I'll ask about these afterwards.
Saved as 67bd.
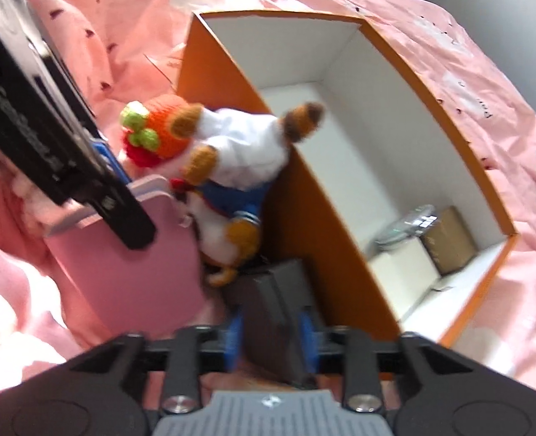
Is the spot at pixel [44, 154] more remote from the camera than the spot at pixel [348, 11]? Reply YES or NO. NO
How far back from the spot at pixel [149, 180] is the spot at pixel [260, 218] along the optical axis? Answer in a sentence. It's 72 millimetres deeper.
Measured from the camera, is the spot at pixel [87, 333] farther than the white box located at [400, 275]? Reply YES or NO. NO
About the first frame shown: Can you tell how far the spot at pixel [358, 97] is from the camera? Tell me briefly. 366 millimetres.
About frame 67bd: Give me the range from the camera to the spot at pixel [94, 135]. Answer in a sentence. The spot at pixel [94, 135] sits about 145 millimetres away.
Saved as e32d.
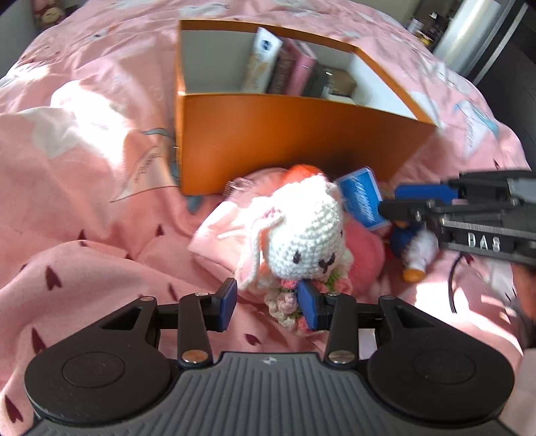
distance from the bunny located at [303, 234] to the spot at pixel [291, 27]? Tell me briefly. roughly 529 millimetres
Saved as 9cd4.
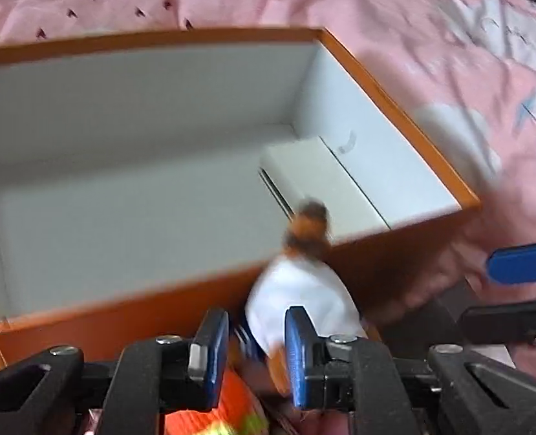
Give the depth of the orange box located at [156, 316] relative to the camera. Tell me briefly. Close to 213 millimetres.
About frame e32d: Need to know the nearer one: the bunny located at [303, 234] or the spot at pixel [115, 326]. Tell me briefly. the spot at pixel [115, 326]
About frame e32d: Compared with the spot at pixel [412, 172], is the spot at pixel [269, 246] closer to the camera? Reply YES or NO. YES
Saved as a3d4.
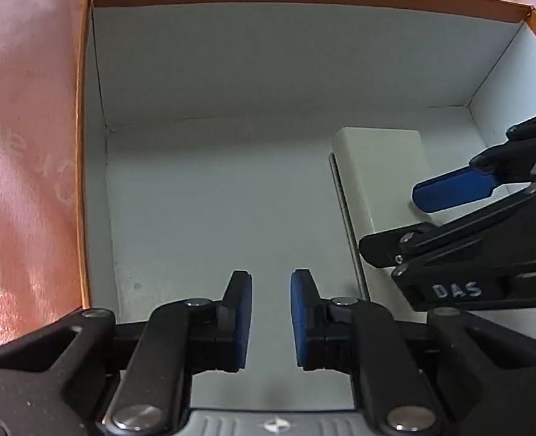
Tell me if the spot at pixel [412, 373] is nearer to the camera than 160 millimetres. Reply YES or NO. YES
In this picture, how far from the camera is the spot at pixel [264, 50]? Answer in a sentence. That's 271 millimetres.
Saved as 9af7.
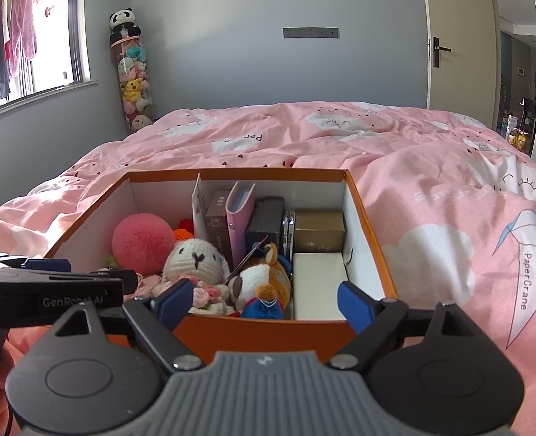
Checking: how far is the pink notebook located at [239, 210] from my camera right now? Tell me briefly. 271 millimetres.
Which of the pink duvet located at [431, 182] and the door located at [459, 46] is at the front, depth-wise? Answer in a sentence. That would be the pink duvet.
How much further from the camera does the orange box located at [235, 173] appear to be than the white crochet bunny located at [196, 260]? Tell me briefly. Approximately 85 millimetres.
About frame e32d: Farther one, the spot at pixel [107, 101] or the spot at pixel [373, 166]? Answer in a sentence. The spot at pixel [373, 166], it's more distant.
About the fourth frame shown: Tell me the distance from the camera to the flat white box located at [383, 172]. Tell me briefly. 283 millimetres.
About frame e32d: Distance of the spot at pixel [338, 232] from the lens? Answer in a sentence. It's roughly 143 millimetres from the lens.
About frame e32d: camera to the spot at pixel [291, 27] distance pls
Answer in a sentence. The camera is 427 millimetres from the spot at pixel [291, 27].
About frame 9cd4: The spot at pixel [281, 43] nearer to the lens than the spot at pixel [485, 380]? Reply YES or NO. NO
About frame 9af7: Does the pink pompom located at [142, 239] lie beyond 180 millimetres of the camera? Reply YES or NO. YES
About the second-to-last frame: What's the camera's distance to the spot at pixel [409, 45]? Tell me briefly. Around 291 millimetres.
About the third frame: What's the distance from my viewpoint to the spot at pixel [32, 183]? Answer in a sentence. That's 360 millimetres.
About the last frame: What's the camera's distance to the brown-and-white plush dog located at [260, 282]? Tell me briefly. About 232 millimetres.
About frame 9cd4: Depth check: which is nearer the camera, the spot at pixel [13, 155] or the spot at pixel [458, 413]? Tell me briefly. Going with the spot at pixel [458, 413].
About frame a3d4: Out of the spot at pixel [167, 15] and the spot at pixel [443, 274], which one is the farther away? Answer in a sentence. It would be the spot at pixel [167, 15].
